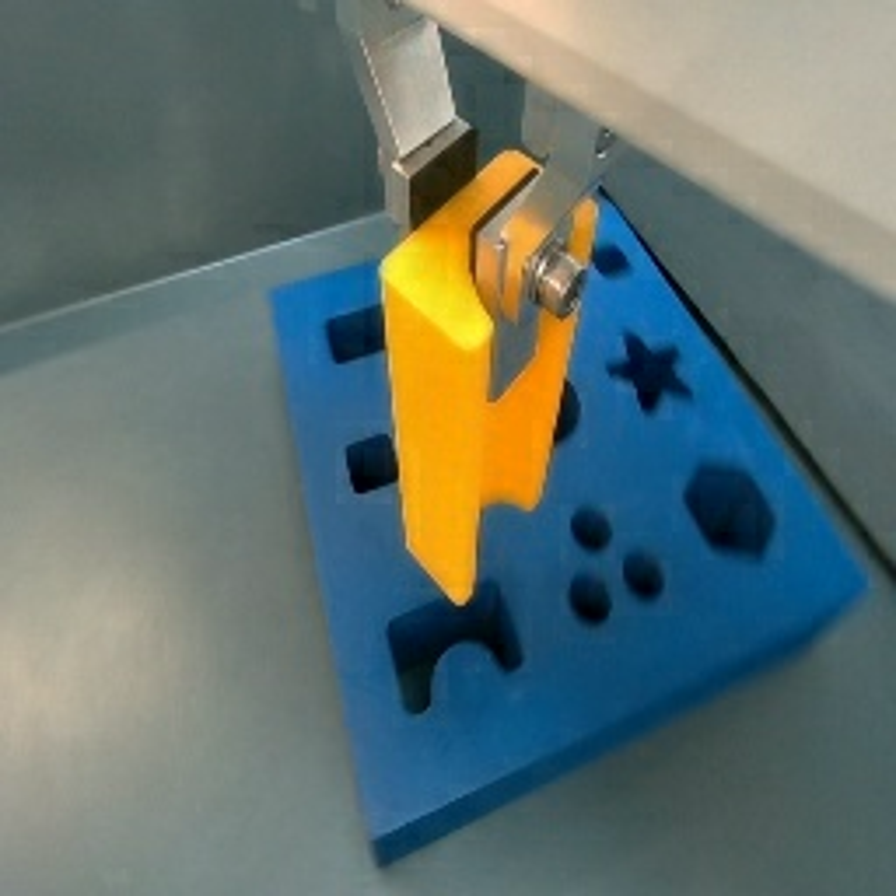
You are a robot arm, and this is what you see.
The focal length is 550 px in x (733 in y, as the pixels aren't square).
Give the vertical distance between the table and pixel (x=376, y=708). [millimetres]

49

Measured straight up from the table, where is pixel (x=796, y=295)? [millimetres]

49

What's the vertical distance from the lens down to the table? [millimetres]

262

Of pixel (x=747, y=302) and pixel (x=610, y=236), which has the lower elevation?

pixel (x=747, y=302)

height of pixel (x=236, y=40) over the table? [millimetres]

105

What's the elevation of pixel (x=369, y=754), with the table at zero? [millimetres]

49

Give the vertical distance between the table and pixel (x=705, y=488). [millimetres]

36

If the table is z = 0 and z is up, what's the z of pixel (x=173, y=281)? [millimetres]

0

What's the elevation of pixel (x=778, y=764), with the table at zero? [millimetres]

0

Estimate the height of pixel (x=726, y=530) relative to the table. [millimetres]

20

